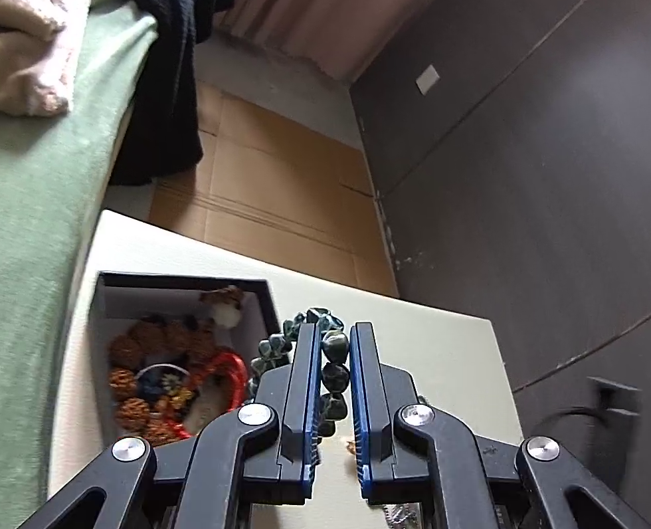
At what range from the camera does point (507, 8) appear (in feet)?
3.162

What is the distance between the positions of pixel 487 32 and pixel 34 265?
49.74 inches

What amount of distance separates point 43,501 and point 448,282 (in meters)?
0.945

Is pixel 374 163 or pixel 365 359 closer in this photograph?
pixel 365 359

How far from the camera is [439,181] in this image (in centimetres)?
108.2

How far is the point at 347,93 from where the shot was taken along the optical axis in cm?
161.6

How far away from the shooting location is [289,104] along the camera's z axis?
52.50 inches

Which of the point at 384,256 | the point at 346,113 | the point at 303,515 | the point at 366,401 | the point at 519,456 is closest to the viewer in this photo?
the point at 519,456

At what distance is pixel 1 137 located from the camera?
227mm

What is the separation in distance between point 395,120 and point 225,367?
126.0cm

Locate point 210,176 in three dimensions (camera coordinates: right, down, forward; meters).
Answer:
(-0.280, -0.210, 0.949)

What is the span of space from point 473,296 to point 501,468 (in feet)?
2.909

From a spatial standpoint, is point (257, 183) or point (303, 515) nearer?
point (303, 515)

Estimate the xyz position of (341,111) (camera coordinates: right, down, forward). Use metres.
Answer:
(0.060, -0.595, 1.517)

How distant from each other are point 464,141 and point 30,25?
102.6cm

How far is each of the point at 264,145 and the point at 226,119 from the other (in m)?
0.136

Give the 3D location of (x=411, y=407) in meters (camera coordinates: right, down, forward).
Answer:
(0.019, 0.032, 0.085)

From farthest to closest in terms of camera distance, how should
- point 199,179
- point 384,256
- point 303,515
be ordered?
point 384,256 → point 199,179 → point 303,515

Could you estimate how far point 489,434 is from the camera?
1.187 ft

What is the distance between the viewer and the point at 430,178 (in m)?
1.118

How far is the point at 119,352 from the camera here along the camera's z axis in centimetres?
18.9

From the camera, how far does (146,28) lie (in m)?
0.410

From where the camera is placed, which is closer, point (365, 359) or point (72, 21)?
point (365, 359)
